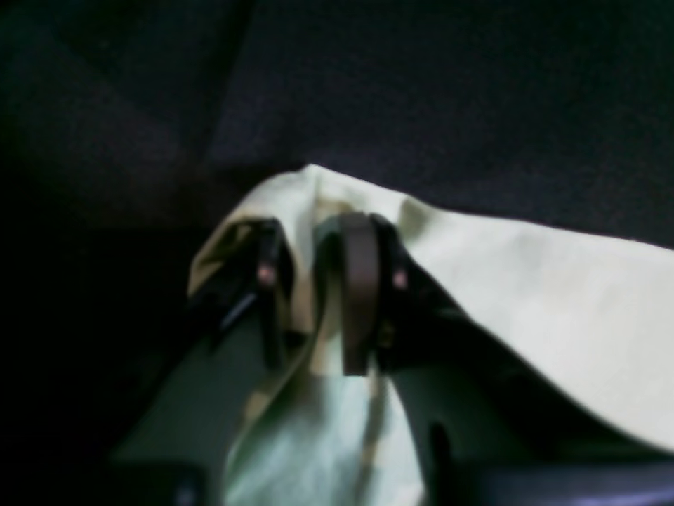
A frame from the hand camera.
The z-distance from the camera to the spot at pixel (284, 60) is 119 millimetres.
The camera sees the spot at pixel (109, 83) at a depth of 122 millimetres.
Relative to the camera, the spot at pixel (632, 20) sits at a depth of 116 millimetres.
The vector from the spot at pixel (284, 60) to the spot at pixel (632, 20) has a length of 105 millimetres.
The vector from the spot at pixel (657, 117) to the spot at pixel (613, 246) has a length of 39 millimetres.
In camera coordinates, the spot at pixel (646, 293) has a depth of 117 millimetres.
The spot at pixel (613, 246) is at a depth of 117 millimetres.
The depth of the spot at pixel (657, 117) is 114 millimetres.
